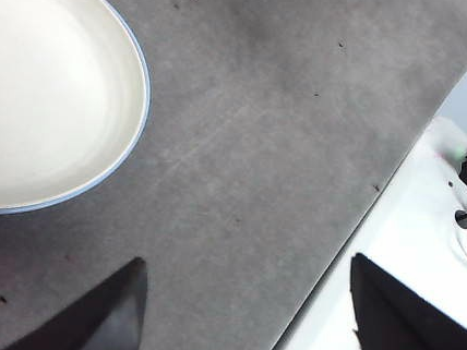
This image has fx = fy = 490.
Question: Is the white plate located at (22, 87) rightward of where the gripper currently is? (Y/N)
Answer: N

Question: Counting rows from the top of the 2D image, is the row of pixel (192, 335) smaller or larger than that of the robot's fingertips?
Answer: The row number is larger for pixel (192, 335).

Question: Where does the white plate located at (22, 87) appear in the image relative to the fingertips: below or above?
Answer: In the image, the white plate located at (22, 87) is above the fingertips.

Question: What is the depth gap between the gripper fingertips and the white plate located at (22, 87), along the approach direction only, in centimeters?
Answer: Roughly 20.4 centimeters ahead of the tips.

